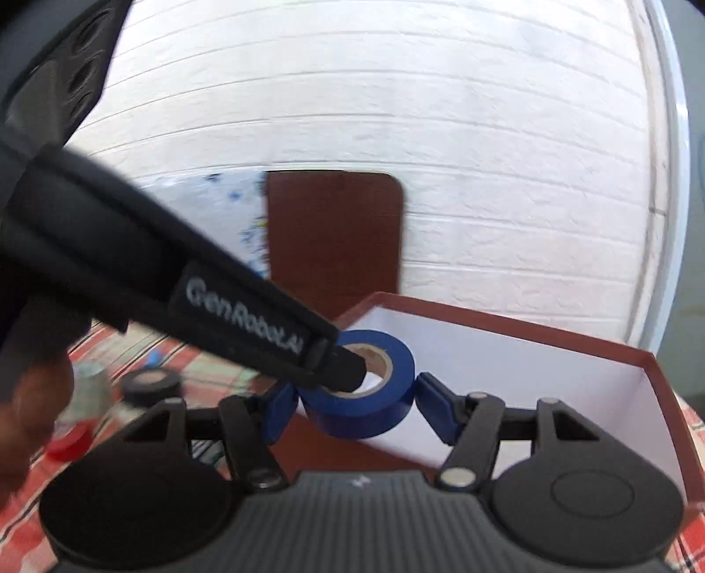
Estimate how far from the lens the spot at pixel column 497, row 165 is. Report lengths in mm. Answer: ~423mm
The spot at pixel column 444, row 521 further away than the spot at pixel column 545, row 115? Answer: no
What's the z-distance of the spot at pixel column 459, row 463 from the camera? Report lengths in mm. Answer: ~62mm
closer to camera: the spot at pixel column 449, row 403 or the spot at pixel column 366, row 61? Answer: the spot at pixel column 449, row 403
From this vantage point, how far off is the spot at pixel column 147, row 162? Report lengths in mm. Answer: ~458mm
